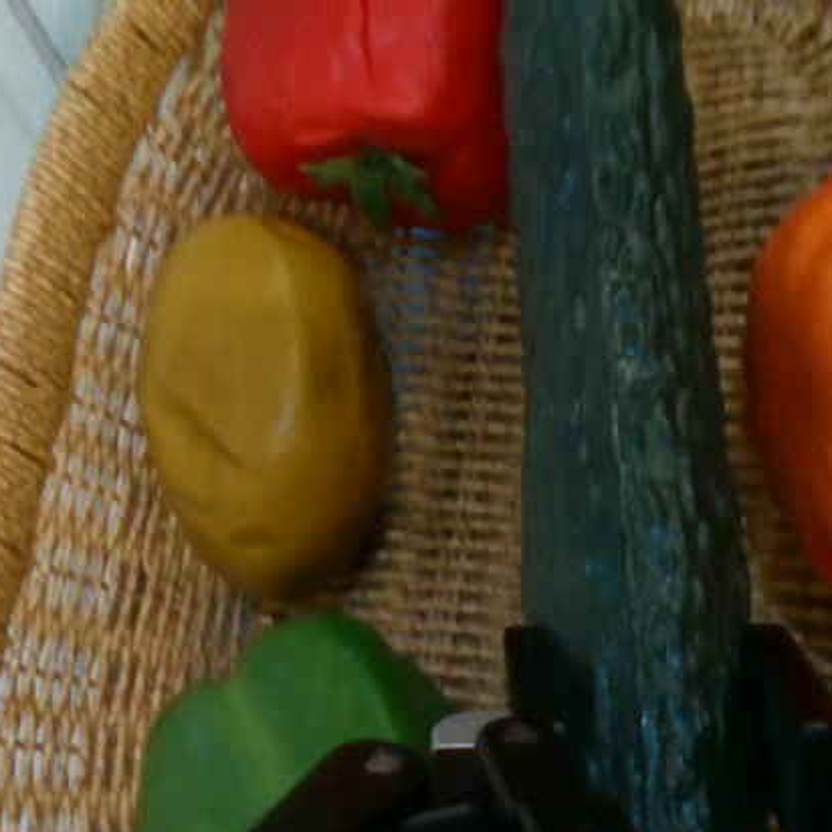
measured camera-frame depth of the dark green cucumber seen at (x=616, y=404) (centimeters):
18
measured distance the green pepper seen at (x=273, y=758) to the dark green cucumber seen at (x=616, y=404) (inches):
4
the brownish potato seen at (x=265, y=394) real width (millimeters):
59
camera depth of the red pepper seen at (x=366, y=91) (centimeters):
27
